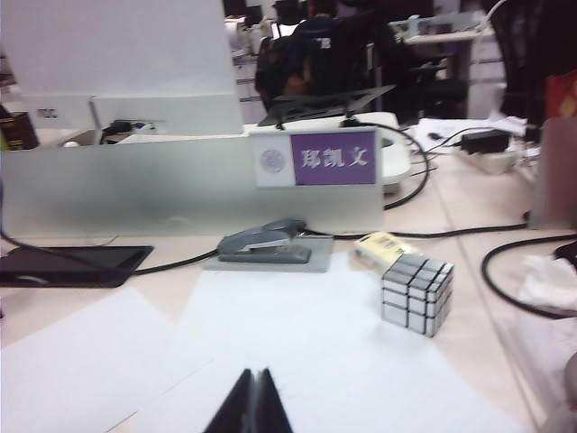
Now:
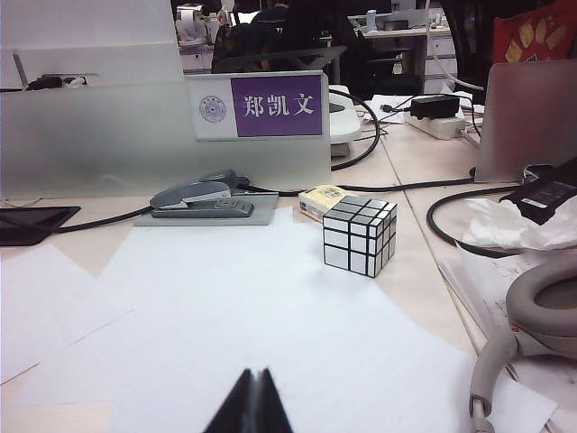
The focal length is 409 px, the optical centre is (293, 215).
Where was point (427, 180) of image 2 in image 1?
[480, 225]
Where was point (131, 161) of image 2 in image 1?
[197, 204]
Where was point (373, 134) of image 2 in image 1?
[423, 169]
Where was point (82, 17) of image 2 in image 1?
[152, 70]
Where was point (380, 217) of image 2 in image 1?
[438, 281]
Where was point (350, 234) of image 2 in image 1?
[409, 296]
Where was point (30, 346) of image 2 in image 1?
[126, 395]
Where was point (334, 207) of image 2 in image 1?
[392, 267]
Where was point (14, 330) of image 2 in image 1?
[111, 378]
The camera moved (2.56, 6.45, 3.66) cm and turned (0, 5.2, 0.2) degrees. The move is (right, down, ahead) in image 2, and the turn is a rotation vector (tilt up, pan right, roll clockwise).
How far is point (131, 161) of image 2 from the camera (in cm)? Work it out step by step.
Match in image 1: (197, 204)
Lens distortion: small
Without the rotation = (197, 204) rotated by (0, -5.2, -0.2) degrees = (157, 204)
Shift in y = 204 - 161 = 43 px
Pixels from centre = 204 - 215 = -11 px
Depth = (focal length × move down - pixels from centre × move ahead) / shift = (409 × 6.45 - (-11) × 3.66) / 43 = (2638.05 - (-40.26)) / 43 = 2678.31 / 43 = 62.3 cm
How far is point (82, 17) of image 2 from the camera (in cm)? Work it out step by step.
Match in image 1: (152, 70)
Lens distortion: small
Without the rotation = (152, 70) rotated by (0, -5.2, -0.2) degrees = (108, 65)
Shift in y = 65 - 17 = 48 px
Pixels from centre = 65 - 215 = -150 px
Depth = (focal length × move down - pixels from centre × move ahead) / shift = (409 × 6.45 - (-150) × 3.66) / 48 = (2638.05 - (-549)) / 48 = 3187.05 / 48 = 66.4 cm
